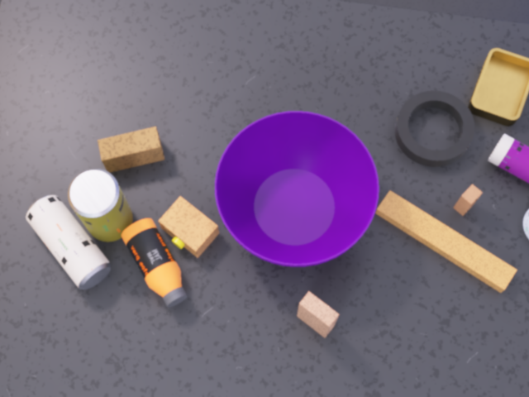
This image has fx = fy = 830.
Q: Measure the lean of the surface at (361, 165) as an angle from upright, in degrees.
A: 22
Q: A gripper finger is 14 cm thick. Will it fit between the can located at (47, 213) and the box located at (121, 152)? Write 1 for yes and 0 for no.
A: 0
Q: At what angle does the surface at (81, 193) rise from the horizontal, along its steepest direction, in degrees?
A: 0
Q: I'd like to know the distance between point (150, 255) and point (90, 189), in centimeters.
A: 12
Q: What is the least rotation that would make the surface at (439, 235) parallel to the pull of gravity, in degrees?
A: 90
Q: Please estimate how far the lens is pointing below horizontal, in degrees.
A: 71
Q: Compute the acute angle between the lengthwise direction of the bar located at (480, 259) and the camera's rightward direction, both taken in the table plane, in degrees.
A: 35
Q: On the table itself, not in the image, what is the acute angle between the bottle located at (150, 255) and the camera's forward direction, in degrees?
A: 30
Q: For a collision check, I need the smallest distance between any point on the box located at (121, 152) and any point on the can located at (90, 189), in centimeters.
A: 4
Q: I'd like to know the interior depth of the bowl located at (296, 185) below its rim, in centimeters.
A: 9
